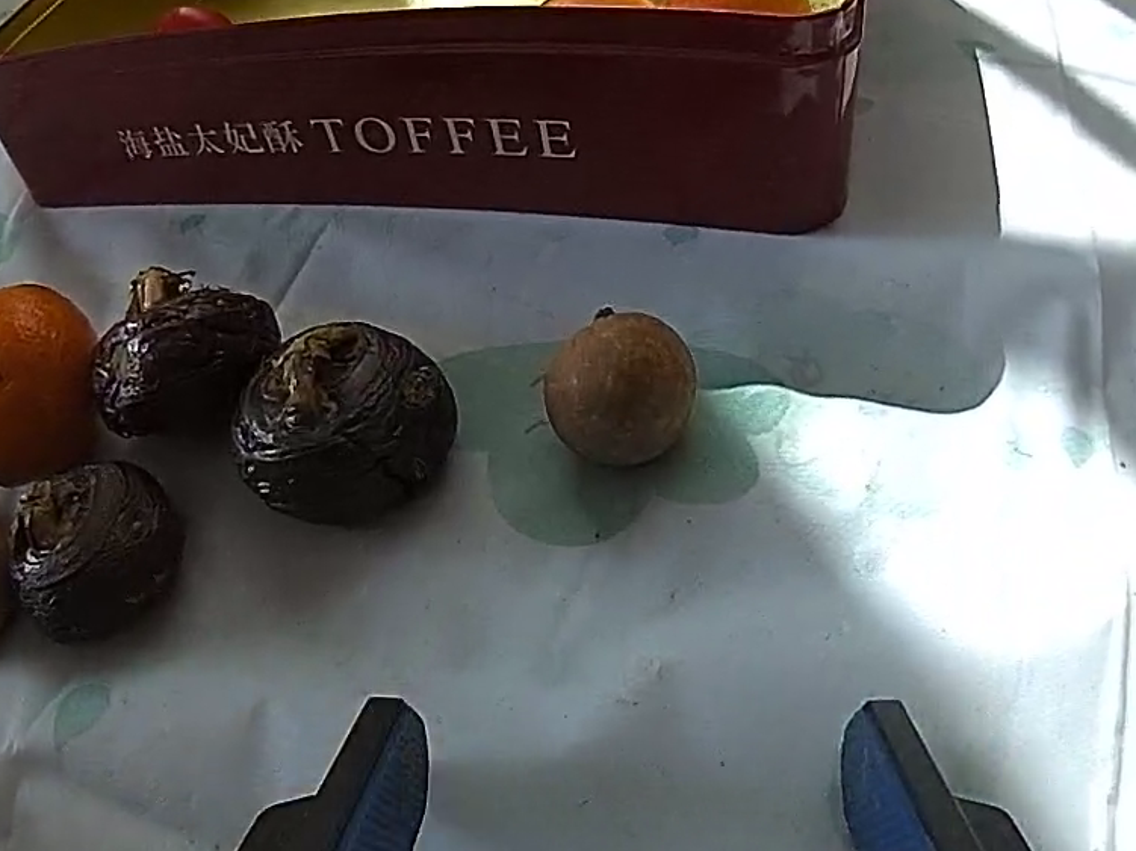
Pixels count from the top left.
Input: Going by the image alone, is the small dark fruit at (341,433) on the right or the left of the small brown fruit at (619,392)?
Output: Left
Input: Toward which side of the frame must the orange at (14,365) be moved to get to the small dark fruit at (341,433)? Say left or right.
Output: Right
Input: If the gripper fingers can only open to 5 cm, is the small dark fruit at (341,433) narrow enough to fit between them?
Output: Yes
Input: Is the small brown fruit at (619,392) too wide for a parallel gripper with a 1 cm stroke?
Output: Yes
